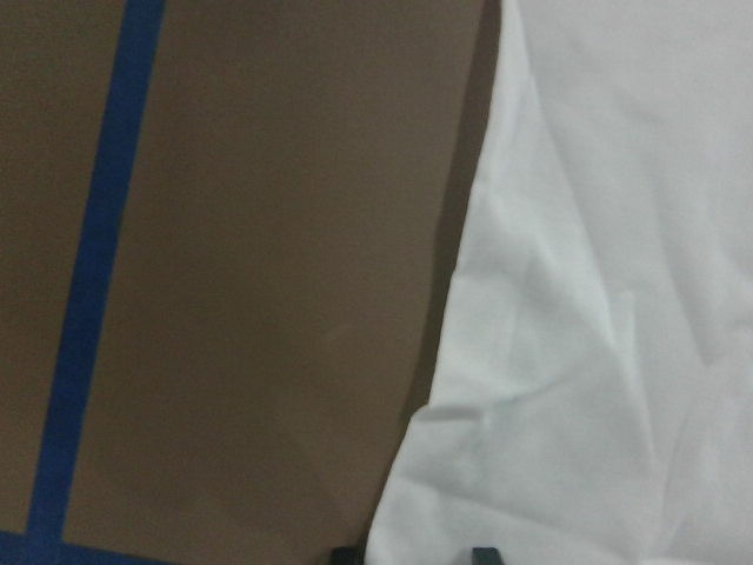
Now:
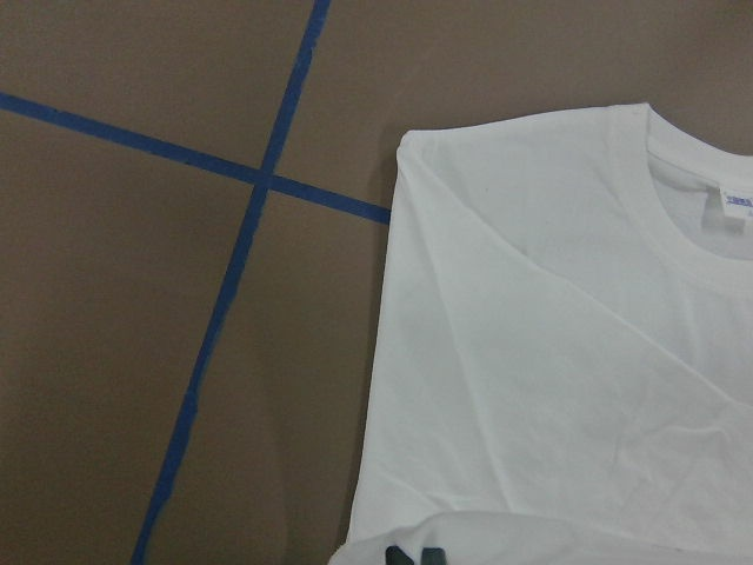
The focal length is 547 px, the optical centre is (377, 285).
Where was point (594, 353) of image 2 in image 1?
out of view
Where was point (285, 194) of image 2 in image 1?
out of view
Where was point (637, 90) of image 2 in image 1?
out of view
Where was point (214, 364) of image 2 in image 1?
out of view
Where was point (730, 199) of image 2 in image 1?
out of view
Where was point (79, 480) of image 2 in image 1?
out of view
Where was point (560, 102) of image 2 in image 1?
out of view
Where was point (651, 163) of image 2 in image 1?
out of view
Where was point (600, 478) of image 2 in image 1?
out of view
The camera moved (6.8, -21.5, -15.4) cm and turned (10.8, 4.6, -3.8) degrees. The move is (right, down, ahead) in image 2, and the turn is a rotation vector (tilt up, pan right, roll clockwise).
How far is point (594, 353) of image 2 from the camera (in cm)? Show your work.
Same point in image 1: out of view, so can't triangulate
Depth ≈ 35.1 cm
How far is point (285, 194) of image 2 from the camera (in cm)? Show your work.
Same point in image 1: out of view, so can't triangulate
Depth ≈ 34.5 cm
